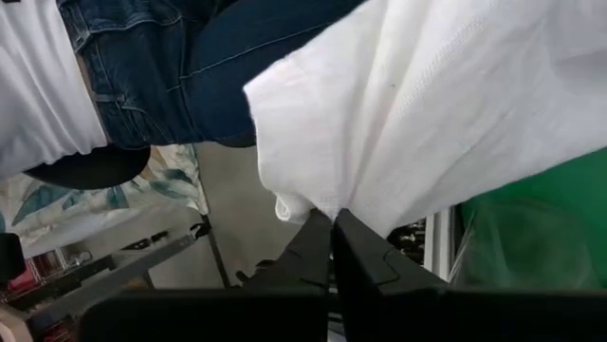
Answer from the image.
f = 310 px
> What's the z-distance of the spot at (x=184, y=222) from the camera (cm)? Answer in JSON.
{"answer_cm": 213.2}
> I want to know how far the spot at (x=237, y=34) is from the camera. Report lengths in cm. Answer in JSON.
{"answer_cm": 45.2}
> For this image, is the camera closer to the spot at (x=530, y=237) or not, when compared with the spot at (x=226, y=187)? Answer in JSON.
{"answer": true}
> how far between the spot at (x=557, y=183) and the spot at (x=168, y=227)
Report lengths in cm. Answer in JSON.
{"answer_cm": 220.6}
